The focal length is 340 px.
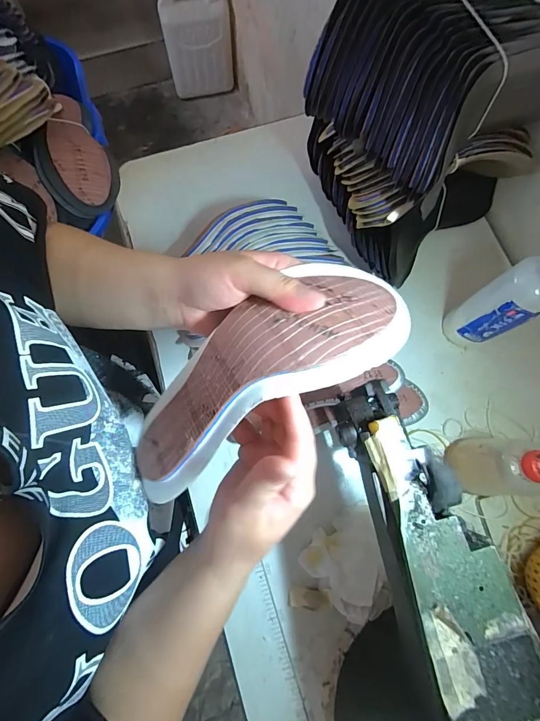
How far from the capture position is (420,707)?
11.18 inches

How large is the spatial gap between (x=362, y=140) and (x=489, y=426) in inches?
14.54

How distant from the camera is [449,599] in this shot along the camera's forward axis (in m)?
0.242

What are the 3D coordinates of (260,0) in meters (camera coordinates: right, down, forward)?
(-0.041, -1.143, 1.089)

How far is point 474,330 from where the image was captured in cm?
43.3

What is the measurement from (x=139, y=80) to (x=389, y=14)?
5.591 ft

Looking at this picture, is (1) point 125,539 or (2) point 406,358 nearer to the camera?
(1) point 125,539

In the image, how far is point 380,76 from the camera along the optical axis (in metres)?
0.311

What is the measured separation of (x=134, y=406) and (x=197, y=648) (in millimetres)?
213

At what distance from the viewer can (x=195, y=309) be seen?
0.257 m

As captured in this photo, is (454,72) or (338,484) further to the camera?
(338,484)

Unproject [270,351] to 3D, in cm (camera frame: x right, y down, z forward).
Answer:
(-0.2, -0.5, 21.4)

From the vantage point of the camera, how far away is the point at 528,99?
355 millimetres

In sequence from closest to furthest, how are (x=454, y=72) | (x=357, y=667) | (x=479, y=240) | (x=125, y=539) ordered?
1. (x=125, y=539)
2. (x=454, y=72)
3. (x=357, y=667)
4. (x=479, y=240)

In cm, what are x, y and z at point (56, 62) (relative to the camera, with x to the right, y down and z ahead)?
(-40.0, -55.2, 60.5)

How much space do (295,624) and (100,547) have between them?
0.969 ft

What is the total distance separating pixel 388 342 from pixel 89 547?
0.221m

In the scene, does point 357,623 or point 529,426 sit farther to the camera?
point 529,426

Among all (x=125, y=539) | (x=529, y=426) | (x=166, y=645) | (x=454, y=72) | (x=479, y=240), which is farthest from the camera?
(x=479, y=240)

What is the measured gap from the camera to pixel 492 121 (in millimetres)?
369

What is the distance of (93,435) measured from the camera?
24.4cm

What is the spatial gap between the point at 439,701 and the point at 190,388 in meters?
0.261

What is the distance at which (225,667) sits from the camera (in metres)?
1.001
